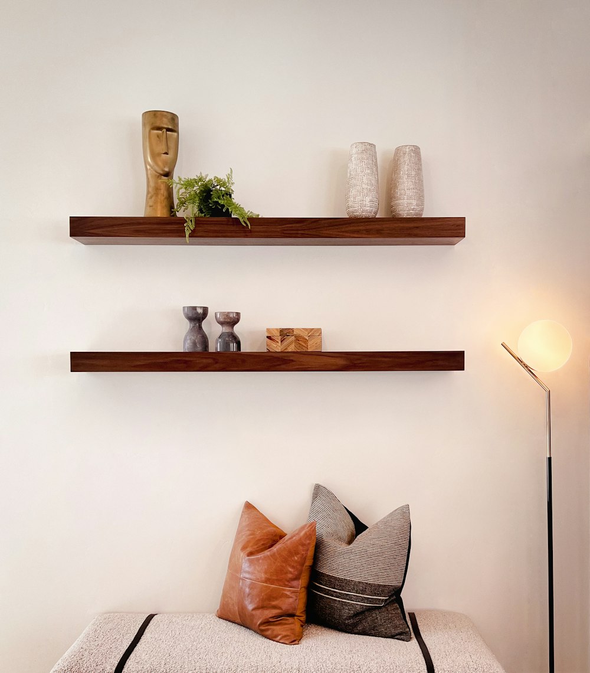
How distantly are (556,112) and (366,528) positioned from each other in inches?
67.3

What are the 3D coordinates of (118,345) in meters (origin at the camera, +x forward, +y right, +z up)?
(2.12, -0.66, -0.03)

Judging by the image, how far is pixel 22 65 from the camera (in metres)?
2.13

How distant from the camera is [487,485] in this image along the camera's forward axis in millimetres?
2133

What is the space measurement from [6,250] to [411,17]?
1758 mm

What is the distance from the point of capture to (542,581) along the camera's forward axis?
2119 mm

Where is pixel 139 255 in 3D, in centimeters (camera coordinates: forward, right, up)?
(213, -58, 30)

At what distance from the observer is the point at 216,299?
2133 mm

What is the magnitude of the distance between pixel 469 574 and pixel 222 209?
5.30 feet

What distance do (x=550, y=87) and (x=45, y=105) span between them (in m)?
1.90

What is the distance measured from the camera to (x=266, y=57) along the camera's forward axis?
214 cm

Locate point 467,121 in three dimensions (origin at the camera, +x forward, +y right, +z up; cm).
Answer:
(215, 65, 81)

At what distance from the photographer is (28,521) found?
2.12 m

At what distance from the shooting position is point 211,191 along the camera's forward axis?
6.51 feet

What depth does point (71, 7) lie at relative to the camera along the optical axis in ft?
7.00

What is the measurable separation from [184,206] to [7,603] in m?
1.60

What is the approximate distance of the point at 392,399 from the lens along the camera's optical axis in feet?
7.02

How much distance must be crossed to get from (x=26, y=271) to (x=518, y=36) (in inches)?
80.7
